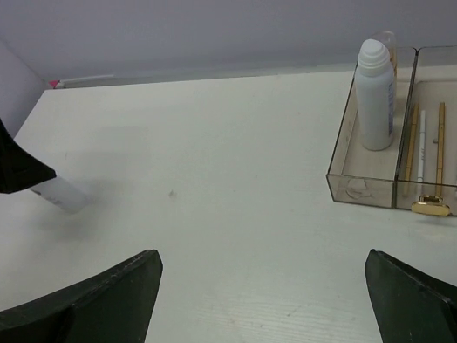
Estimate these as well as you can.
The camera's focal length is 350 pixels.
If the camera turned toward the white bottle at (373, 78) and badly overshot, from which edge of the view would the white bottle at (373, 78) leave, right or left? left
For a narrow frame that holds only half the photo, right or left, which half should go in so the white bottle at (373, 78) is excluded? left
